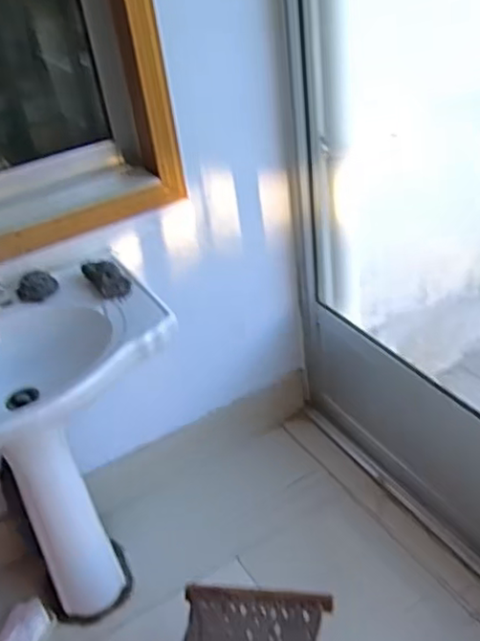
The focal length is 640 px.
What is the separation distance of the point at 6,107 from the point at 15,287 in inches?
24.28

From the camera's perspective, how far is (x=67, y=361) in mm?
1257

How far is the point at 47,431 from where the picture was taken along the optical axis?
4.056 ft

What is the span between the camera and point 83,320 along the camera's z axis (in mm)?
1259

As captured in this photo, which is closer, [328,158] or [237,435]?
[328,158]

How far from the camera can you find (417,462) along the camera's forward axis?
62.15 inches

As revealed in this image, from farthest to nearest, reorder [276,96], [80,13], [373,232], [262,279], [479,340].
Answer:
[479,340], [373,232], [262,279], [276,96], [80,13]

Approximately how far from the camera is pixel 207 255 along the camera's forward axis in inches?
59.96

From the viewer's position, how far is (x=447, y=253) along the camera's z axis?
2.019 meters

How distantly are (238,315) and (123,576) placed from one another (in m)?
0.700

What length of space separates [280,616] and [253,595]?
0.066 meters

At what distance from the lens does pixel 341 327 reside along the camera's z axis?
1610 mm

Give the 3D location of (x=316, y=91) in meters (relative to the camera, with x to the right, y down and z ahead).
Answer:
(0.168, -0.499, 1.405)

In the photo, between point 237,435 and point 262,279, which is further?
point 237,435

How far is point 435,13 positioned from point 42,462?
1423 mm

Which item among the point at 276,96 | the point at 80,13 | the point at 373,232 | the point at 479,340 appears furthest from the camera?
the point at 479,340

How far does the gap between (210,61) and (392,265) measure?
0.862 m

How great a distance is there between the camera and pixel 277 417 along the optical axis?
6.139 ft

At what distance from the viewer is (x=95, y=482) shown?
156.5 cm

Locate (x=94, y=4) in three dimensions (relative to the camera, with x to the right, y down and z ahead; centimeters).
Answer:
(-28.1, -61.0, 126.3)

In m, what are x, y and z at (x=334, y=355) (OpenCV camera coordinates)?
(0.254, 0.094, 1.719)

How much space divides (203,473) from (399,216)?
925 mm

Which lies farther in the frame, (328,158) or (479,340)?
(479,340)
